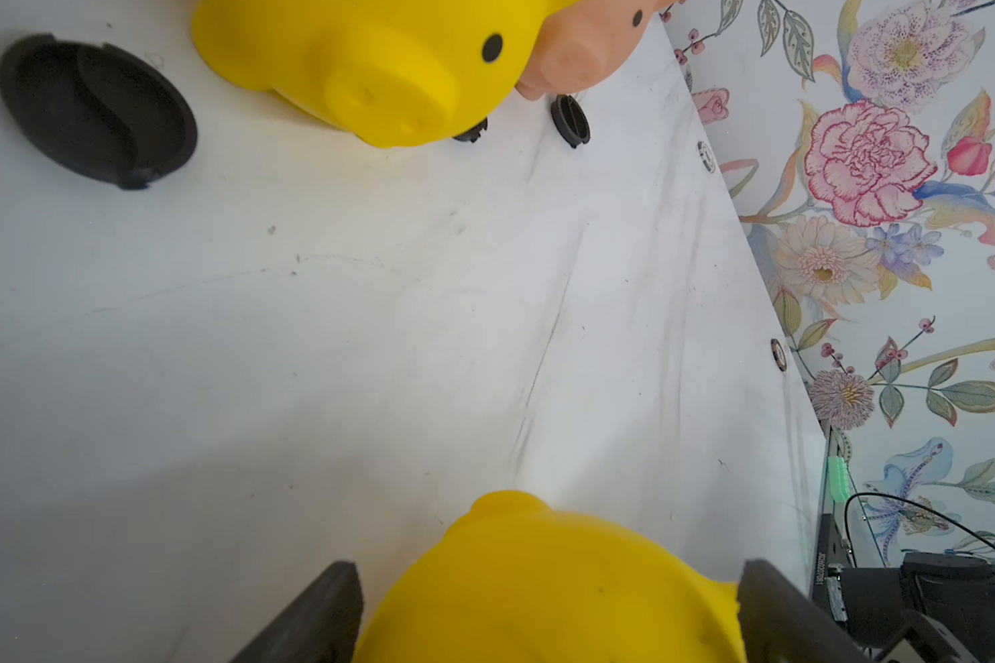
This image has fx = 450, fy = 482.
which one closer to gripper, the peach-pink piggy bank at (589,35) or the yellow piggy bank at (389,33)?
Answer: Pretty sure it's the yellow piggy bank.
